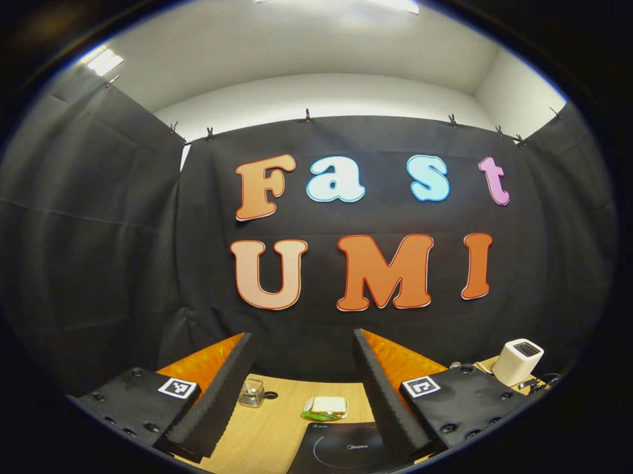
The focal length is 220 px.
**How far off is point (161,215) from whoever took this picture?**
Maybe 68cm.

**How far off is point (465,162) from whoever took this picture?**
Maybe 69cm.

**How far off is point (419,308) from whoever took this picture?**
Maybe 64cm.

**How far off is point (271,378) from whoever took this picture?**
Maybe 66cm.

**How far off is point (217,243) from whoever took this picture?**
Maybe 79cm.

